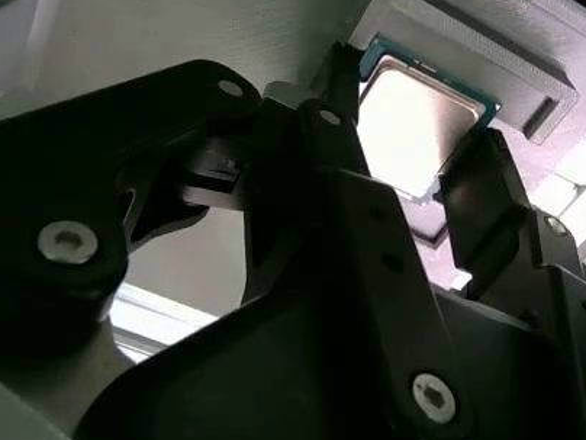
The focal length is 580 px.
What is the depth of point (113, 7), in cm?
14.3
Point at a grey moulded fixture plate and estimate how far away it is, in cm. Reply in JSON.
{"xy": [534, 93], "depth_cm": 14.6}
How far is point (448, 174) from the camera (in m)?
0.156
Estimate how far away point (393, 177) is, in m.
0.155
